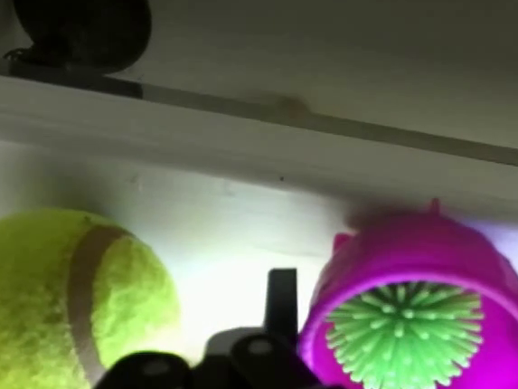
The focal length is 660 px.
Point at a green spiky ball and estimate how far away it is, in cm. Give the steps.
Position in the image: (403, 340)
Endpoints: (326, 340), (482, 340)
Size in the image = 482 - 326 = 156 px
Physical size ≈ 3.8 cm
Distance = focal length * physical size / size in the image = 660 * 3.8 / 156 = 16.1 cm
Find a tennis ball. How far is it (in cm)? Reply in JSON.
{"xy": [50, 290], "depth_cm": 14.4}
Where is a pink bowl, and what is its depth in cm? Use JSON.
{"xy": [416, 247], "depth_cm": 15.3}
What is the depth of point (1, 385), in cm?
14.0
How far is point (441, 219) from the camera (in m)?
0.168
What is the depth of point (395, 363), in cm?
16.5
